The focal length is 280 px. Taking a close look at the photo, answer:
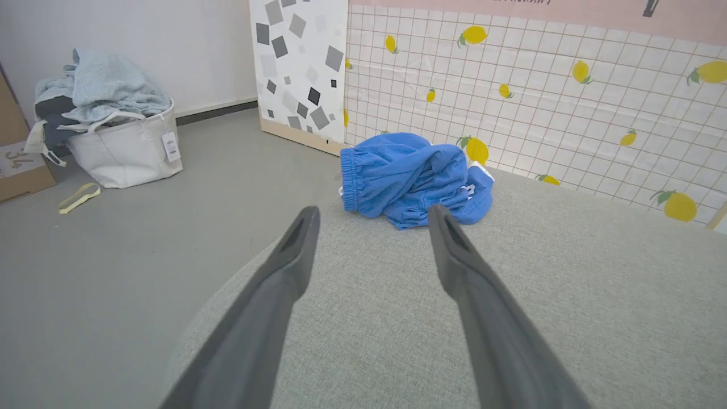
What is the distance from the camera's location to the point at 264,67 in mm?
1318

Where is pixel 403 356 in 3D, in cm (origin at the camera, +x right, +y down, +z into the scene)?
(3.2, 12.5, 20.9)

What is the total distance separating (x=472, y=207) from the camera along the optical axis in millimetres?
348

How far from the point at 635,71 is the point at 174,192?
1506mm

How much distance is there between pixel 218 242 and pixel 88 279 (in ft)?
1.064

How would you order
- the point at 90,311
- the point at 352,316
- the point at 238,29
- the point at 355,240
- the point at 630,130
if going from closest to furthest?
1. the point at 352,316
2. the point at 355,240
3. the point at 90,311
4. the point at 630,130
5. the point at 238,29

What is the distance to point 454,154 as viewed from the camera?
0.320m

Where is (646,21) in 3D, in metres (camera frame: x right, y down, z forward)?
(0.697, -0.419, 0.631)

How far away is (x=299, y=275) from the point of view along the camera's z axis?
0.084 metres

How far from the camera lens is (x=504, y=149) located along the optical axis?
0.930 m

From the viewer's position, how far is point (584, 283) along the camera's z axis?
0.861ft

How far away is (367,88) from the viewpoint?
1.096 metres

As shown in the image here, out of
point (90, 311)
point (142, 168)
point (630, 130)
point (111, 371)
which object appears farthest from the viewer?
point (142, 168)

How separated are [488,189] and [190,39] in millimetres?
1697

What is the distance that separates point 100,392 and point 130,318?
0.162 metres

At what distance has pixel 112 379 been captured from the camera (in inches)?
19.53

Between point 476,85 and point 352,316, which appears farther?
point 476,85

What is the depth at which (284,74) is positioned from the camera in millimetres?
1278

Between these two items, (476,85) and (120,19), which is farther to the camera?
(120,19)

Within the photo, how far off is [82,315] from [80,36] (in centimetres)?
118.5

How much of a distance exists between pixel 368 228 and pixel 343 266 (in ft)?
0.213

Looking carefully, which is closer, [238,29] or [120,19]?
[120,19]

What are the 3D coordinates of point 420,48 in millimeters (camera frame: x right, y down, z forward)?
(195, -491, 928)
